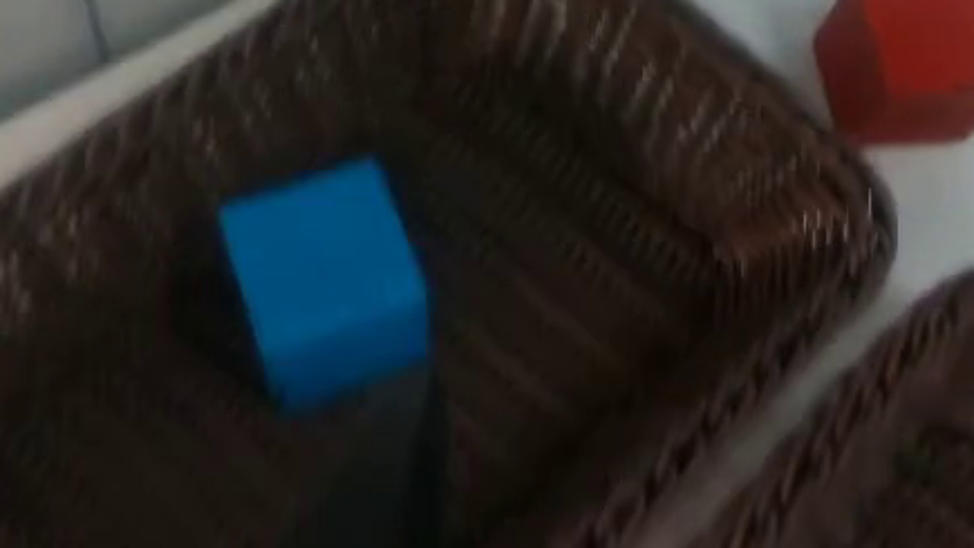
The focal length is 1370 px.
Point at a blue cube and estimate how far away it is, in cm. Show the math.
Position in the image: (316, 247)
Edge pixels: (295, 181), (362, 385)
Size in the image = sqrt((362 - 295)^2 + (385 - 181)^2) = 215 px
Real size: about 6.7 cm
Distance from the camera = focal length * real size / size in the image = 1370 * 6.7 / 215 = 42.7 cm
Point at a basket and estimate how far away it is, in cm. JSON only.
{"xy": [23, 419], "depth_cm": 41.2}
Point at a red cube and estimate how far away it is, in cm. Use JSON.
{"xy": [914, 57], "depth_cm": 47.2}
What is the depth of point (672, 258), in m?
0.463
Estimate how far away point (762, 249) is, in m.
0.448
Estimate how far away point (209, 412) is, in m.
0.419
